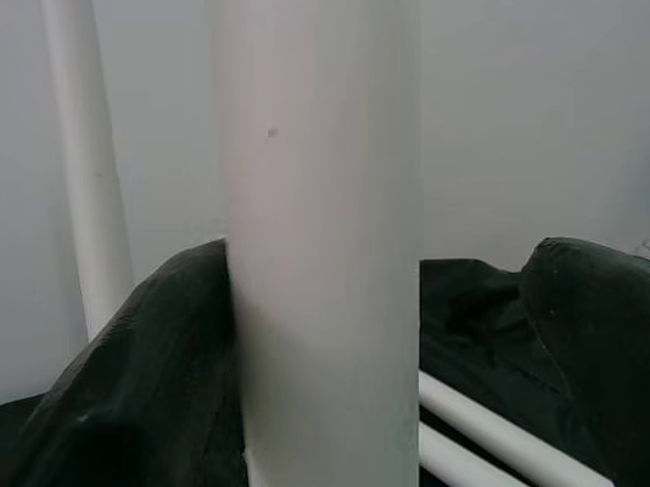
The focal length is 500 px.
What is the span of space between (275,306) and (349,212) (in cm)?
1.9

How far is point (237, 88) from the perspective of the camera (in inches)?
2.94

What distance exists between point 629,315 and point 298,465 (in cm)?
5.7

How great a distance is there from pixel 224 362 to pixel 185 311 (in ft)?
0.039

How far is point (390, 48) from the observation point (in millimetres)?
74

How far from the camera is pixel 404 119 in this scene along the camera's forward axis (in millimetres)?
78

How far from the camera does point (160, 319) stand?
65mm

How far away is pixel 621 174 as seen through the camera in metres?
0.843

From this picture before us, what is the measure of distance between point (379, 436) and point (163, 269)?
0.149 feet

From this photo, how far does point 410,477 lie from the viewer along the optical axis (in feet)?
0.310

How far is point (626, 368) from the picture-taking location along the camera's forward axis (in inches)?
2.59

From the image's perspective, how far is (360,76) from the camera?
0.072 metres

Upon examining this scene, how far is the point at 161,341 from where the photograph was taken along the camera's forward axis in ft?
0.208

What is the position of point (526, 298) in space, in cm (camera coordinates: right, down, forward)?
(3.6, 1.0, 8.9)

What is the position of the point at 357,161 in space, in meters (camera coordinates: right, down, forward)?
(0.005, -0.012, 0.074)

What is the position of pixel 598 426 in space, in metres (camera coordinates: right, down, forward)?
(0.042, 0.028, 0.074)

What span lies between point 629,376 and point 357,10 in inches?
2.49

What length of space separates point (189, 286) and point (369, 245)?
2.7cm
